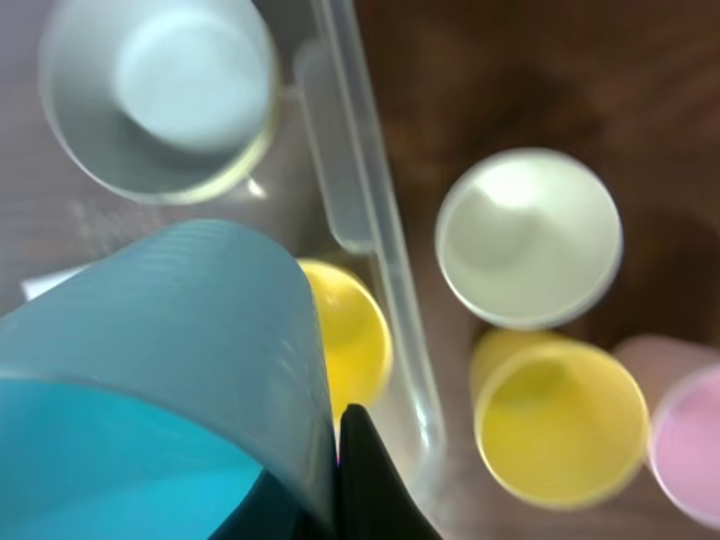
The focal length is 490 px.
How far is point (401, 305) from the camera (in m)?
0.310
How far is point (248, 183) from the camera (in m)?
0.313
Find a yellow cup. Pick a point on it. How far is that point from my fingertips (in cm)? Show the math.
Where the fingertips would meet: pixel (324, 446), depth ≈ 9.5 cm
Yellow cup: pixel (561, 422), depth ≈ 28.4 cm
Forward = object depth - fingertip depth = 28.4 - 9.5 = 18.9 cm
Right of the fingertips ≈ 13.9 cm
Down from the fingertips ≈ 5.6 cm
Straight-line distance = √(forward² + right² + down²) = √(18.9² + 13.9² + 5.6²) = 24.1 cm
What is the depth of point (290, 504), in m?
0.063
